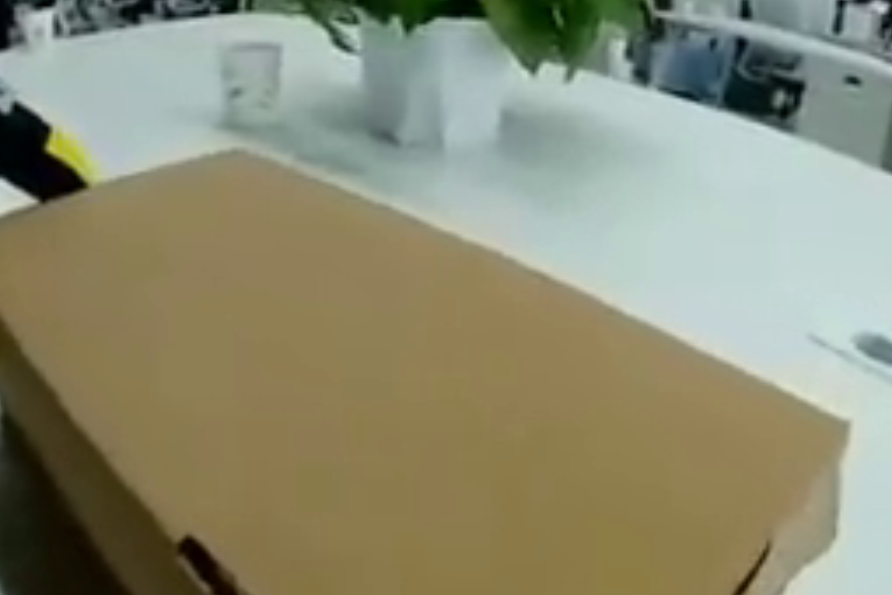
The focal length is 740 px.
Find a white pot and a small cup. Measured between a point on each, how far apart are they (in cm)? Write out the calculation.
White pot: at (432, 75), depth ≈ 64.3 cm
Small cup: at (250, 75), depth ≈ 70.8 cm
Offset across the image ≈ 18.6 cm
Depth offset = 70.8 - 64.3 = 6.5 cm
Total distance = sqrt(offset across the image^2 + depth offset^2) = sqrt(18.6^2 + 6.5^2) = 19.7 cm
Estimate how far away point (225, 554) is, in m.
0.126
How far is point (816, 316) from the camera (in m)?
0.438
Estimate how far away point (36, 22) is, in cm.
127.4
